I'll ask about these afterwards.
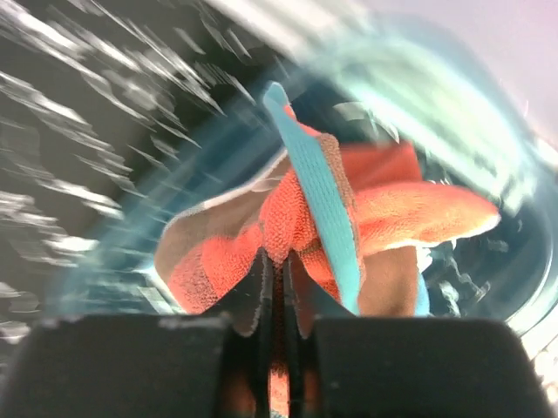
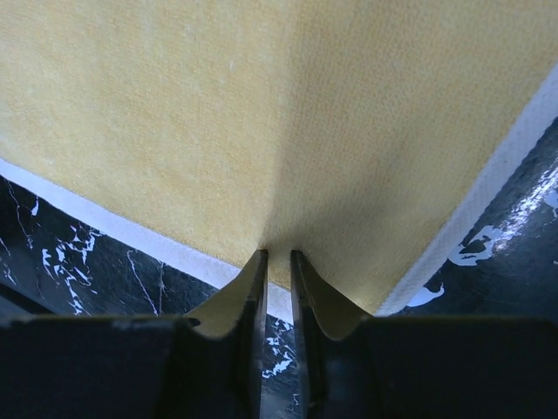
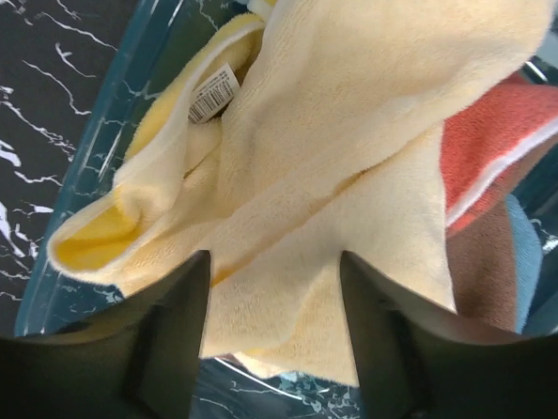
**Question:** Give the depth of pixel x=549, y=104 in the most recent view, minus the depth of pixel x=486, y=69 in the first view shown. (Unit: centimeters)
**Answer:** -13.6 centimetres.

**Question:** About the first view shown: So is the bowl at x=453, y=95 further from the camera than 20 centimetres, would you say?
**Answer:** Yes.

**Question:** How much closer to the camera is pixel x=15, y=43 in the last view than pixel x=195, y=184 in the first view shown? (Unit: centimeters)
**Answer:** 10.1 centimetres.

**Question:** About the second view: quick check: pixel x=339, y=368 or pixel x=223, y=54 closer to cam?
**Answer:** Pixel x=339, y=368.

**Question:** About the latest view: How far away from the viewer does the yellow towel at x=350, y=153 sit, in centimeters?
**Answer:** About 13.8 centimetres.

